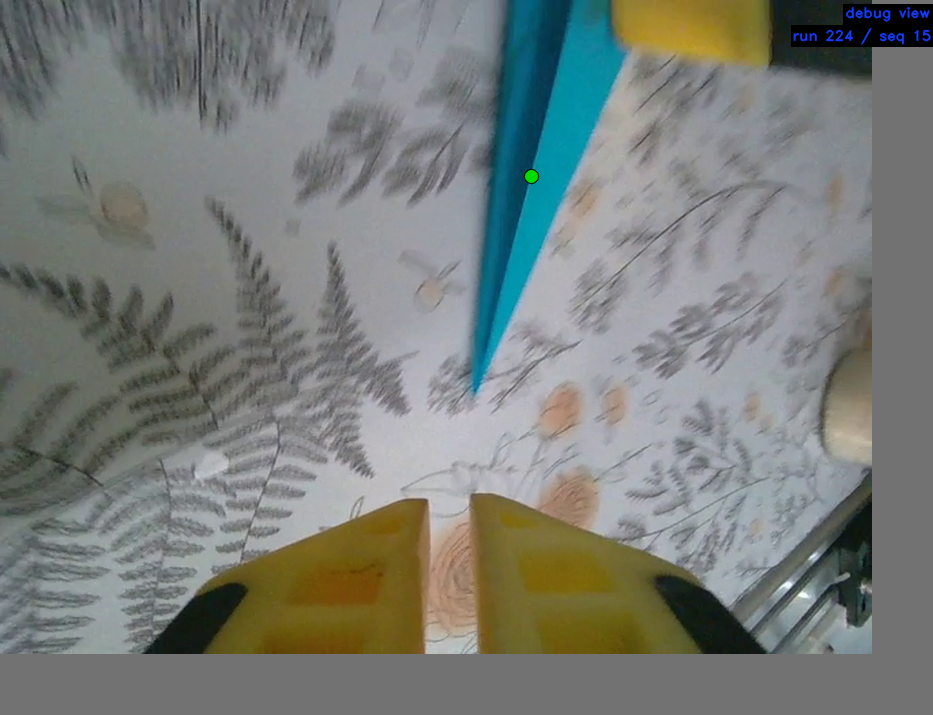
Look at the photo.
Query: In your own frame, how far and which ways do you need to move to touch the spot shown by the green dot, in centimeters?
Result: 2.4 cm right, 4.5 cm up, 8.4 cm forward.
